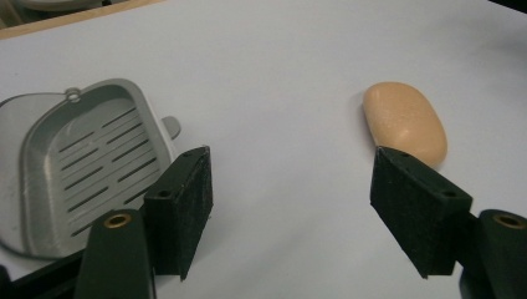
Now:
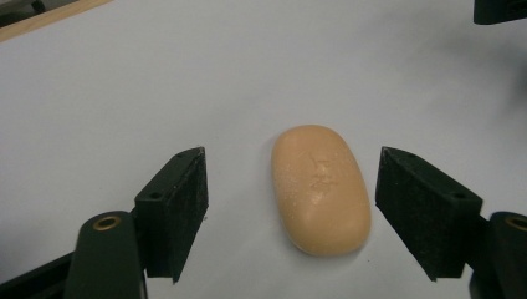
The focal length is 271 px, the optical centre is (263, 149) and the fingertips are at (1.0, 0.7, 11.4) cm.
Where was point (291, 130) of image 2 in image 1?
[378, 84]
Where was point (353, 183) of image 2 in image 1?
[433, 118]
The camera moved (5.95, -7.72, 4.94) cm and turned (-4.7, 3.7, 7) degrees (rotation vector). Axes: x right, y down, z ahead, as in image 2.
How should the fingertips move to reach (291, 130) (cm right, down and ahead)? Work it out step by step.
In image 1: (378, 84)
Lens distortion: small
Without the rotation = (378, 84) rotated by (4.7, -3.7, -7) degrees = (350, 49)
Parallax in y = 49 - 130 = -81 px
Pixels from centre = 49 - 149 = -100 px
Depth = (focal length × move down - pixels from centre × move ahead) / parallax = (271 × (-7.72) - (-100) × 4.94) / (-81) = (-2092.12 - (-494)) / (-81) = -1598.12 / (-81) = 19.7 cm
Right of the camera = (x - centre x) × depth / focal length = (291 - 263) × 19.7 / 271 = 2.0 cm
Down from the camera = (y - centre y) × depth / focal length = (130 - 149) × 19.7 / 271 = -1.4 cm
From the fingertips = (right, down, depth) - fingertips = (2.0, -1.4, 19.7) - (1.0, 0.7, 11.4) = (1.0, -2.1, 8.3) cm
Would closing now pinch that exact spot? no
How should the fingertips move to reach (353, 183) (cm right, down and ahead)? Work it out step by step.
In image 1: (433, 118)
Lens distortion: small
Without the rotation = (433, 118) rotated by (4.7, -3.7, -7) degrees = (406, 78)
Parallax in y = 78 - 183 = -105 px
Pixels from centre = 78 - 149 = -71 px
Depth = (focal length × move down - pixels from centre × move ahead) / parallax = (271 × (-7.72) - (-71) × 4.94) / (-105) = (-2092.12 - (-350.74)) / (-105) = -1741.38 / (-105) = 16.6 cm
Right of the camera = (x - centre x) × depth / focal length = (353 - 263) × 16.6 / 271 = 5.5 cm
Down from the camera = (y - centre y) × depth / focal length = (183 - 149) × 16.6 / 271 = 2.1 cm
From the fingertips = (right, down, depth) - fingertips = (5.5, 2.1, 16.6) - (1.0, 0.7, 11.4) = (4.5, 1.4, 5.2) cm
Would closing now pinch that exact spot? no
